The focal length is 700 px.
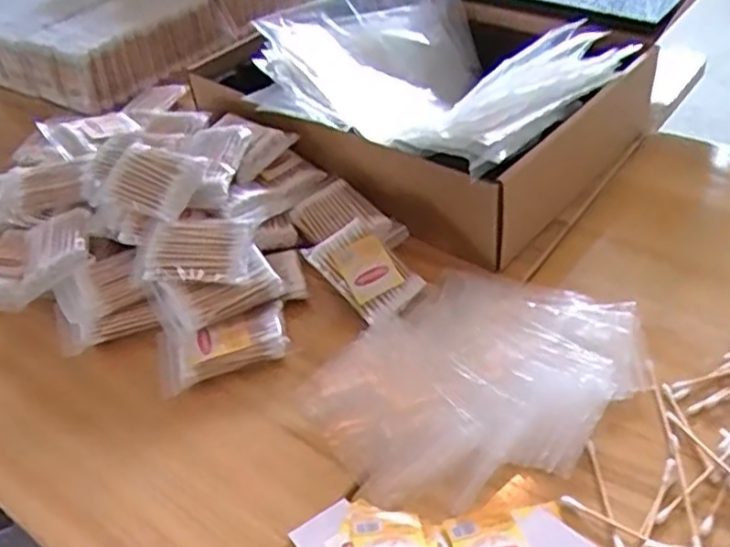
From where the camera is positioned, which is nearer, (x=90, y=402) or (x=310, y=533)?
(x=310, y=533)

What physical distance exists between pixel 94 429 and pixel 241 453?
108 millimetres

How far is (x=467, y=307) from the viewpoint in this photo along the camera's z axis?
0.501 metres

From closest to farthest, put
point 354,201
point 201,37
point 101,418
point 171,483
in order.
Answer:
point 171,483
point 101,418
point 354,201
point 201,37

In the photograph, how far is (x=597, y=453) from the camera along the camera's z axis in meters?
0.415

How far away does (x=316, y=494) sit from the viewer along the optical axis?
41.4cm

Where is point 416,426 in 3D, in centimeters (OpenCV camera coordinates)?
(3.2, 9.3, 42.6)

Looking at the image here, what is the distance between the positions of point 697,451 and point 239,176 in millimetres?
387

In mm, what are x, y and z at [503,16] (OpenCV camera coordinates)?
(143, -266, 722)

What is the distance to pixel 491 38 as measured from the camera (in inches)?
28.40

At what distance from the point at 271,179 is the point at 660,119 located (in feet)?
1.308

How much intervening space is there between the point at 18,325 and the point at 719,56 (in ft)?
6.917

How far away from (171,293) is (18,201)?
19.0 cm

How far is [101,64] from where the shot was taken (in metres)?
0.812

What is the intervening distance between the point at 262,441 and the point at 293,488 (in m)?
0.040

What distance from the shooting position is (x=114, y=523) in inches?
16.35

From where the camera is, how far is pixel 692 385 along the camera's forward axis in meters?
0.446

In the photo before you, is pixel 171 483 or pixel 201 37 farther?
pixel 201 37

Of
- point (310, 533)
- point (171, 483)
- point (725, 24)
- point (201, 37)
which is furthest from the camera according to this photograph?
point (725, 24)

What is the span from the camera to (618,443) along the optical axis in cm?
42.1

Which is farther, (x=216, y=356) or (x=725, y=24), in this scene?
(x=725, y=24)

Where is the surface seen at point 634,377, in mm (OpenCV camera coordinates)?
(172, 66, 446)

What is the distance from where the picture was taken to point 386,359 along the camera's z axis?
46.2 cm
